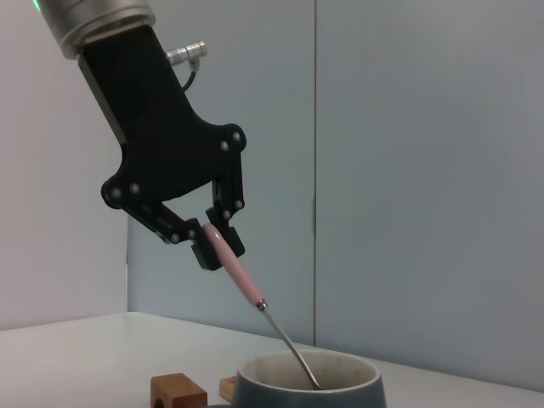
- Please tell me the depth of pixel (266, 120) as seen from the camera.
Options: 75.7cm | 47.5cm
- 75.7cm
- How far would I have to move to get from pixel (424, 17) to pixel (266, 120) in a straight line?
Options: 7.6cm | 25.6cm | 47.2cm | 13.9cm
- 25.6cm
- whether pixel (205, 376) is farther from the viewer than pixel (218, 291)
Options: No | Yes
- No
- I want to know how far pixel (424, 17) is from the camera.
Options: 92.9cm | 139.9cm | 41.0cm | 61.7cm
- 61.7cm
- Estimate the true distance between pixel (205, 376) and pixel (291, 251).
Options: 23.2cm | 111.7cm | 10.6cm | 50.9cm
- 23.2cm
- What is the distance between pixel (218, 291) and pixel (15, 177), measured point to point?
Options: 34.7cm | 12.6cm | 20.9cm
- 34.7cm
